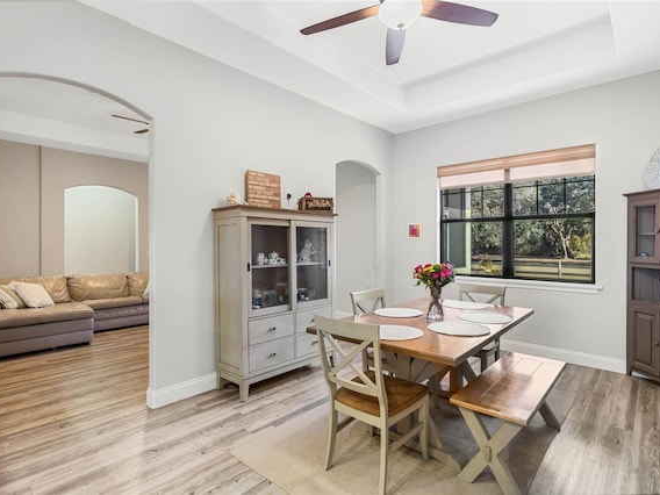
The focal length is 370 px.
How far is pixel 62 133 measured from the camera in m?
5.53

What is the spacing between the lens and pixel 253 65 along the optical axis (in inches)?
133

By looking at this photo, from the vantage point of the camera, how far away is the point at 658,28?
2.67 metres

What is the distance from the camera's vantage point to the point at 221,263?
3262 mm

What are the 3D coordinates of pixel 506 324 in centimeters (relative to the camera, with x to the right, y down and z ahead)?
(124, 54, 255)

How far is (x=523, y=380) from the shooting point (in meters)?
2.22

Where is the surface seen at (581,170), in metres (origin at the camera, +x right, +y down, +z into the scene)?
(2.65, -0.81, 3.79)

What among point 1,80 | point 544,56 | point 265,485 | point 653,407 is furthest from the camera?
point 1,80

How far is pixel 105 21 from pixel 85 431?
9.48 ft

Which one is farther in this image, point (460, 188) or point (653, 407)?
point (460, 188)

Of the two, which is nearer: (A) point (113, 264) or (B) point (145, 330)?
(B) point (145, 330)

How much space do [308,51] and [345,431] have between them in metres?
3.16

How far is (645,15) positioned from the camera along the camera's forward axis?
2.51 meters

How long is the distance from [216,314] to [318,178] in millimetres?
1872

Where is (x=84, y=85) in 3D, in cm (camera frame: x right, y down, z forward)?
(-170, -113, 262)

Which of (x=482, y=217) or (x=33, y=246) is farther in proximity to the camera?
(x=33, y=246)

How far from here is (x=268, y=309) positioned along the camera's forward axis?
3.27 meters

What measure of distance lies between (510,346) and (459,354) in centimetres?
282

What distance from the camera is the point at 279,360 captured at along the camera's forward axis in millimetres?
3339

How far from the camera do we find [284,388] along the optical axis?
3.28 m

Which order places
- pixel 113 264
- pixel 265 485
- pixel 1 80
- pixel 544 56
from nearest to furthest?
pixel 265 485 < pixel 544 56 < pixel 1 80 < pixel 113 264

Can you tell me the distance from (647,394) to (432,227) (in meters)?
2.75

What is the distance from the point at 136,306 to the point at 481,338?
5389mm
